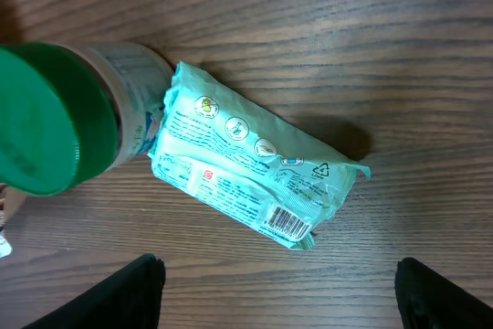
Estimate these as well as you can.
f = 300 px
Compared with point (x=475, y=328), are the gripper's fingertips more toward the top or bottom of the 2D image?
Top.
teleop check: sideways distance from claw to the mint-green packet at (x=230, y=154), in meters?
0.031 meters to the left.
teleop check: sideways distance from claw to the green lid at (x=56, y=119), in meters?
0.091 meters to the left.
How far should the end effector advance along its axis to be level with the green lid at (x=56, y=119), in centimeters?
4.1 centimeters.
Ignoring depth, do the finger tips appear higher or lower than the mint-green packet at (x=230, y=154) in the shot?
Lower.
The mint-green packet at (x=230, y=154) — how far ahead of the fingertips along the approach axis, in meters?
0.081 meters.
